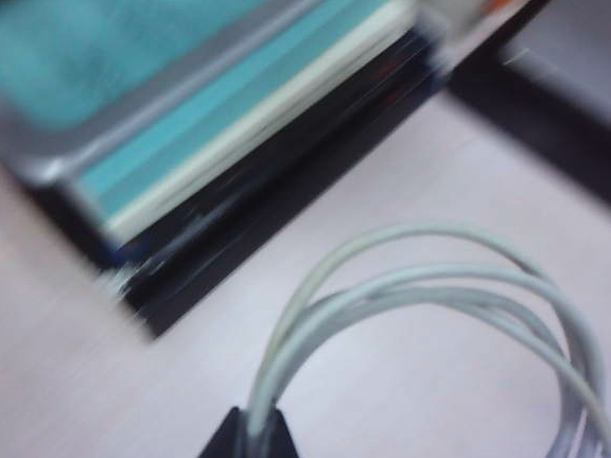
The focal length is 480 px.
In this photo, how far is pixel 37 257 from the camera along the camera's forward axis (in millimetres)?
310

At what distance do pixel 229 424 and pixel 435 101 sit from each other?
0.356 m

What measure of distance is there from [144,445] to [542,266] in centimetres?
27.6

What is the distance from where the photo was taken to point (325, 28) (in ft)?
0.959

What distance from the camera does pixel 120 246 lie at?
264 mm

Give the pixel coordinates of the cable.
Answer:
[431,278]

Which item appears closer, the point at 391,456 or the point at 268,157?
the point at 391,456

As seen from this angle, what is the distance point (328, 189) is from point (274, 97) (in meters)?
0.085

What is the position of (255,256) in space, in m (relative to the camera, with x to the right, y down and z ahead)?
(-0.034, 0.018, 0.322)

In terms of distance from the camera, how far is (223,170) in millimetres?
289

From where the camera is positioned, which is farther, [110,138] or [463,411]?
[463,411]

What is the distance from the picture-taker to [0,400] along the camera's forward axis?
0.271 metres

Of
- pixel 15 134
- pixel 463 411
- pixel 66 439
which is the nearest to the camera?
pixel 15 134

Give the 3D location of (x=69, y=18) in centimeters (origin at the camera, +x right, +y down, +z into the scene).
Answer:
(-13.1, -11.7, 26.8)

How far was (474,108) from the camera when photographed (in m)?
0.390

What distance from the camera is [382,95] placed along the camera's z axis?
35.0 cm

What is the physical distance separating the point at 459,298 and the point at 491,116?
313 millimetres

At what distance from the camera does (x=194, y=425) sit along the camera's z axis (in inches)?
10.74
